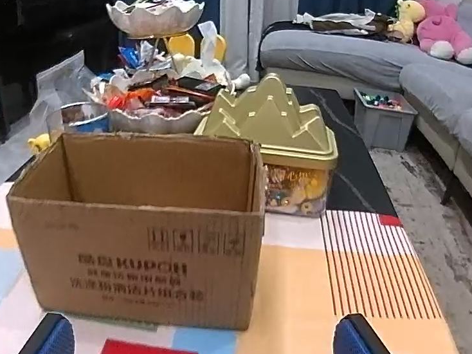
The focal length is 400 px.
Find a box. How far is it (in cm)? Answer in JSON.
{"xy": [139, 226], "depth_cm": 32.6}
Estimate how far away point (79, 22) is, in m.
2.145
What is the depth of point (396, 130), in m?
1.673
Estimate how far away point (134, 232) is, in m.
0.331
